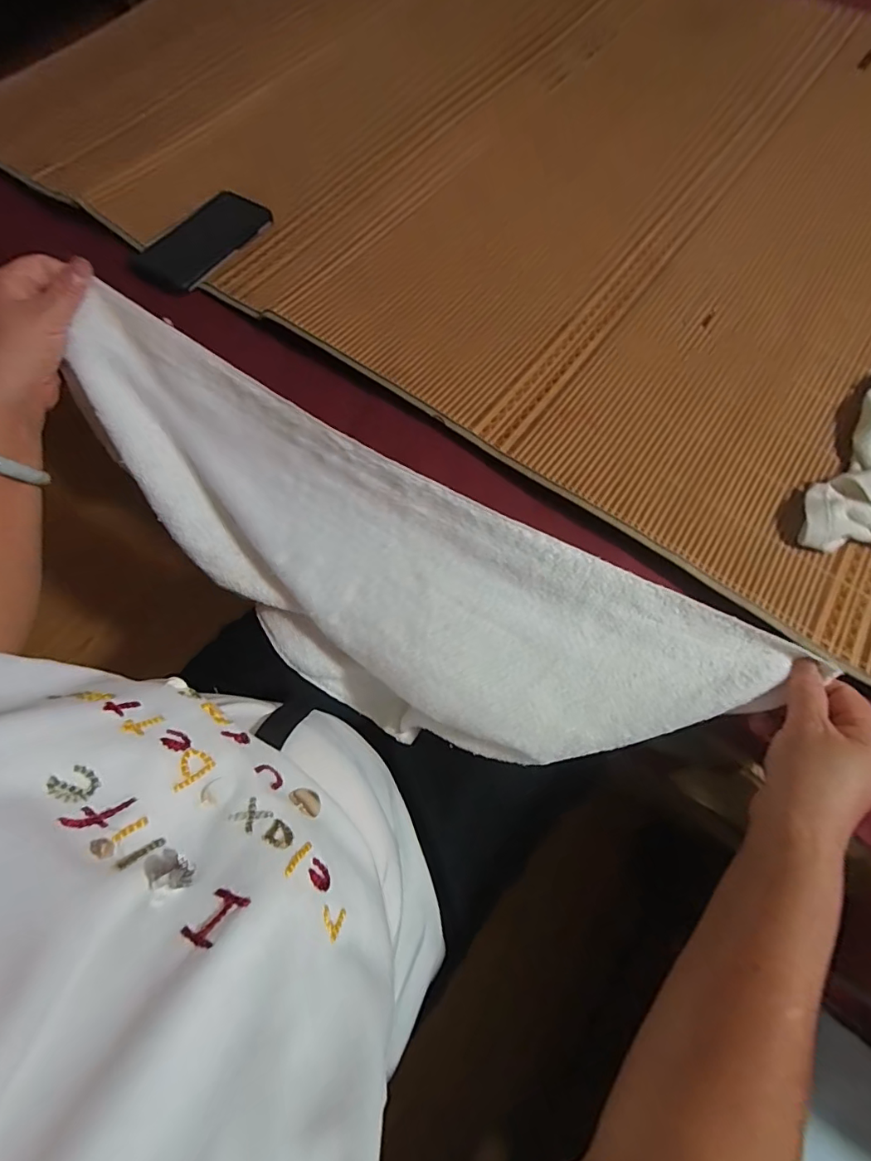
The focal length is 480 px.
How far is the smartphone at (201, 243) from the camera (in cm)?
56.2
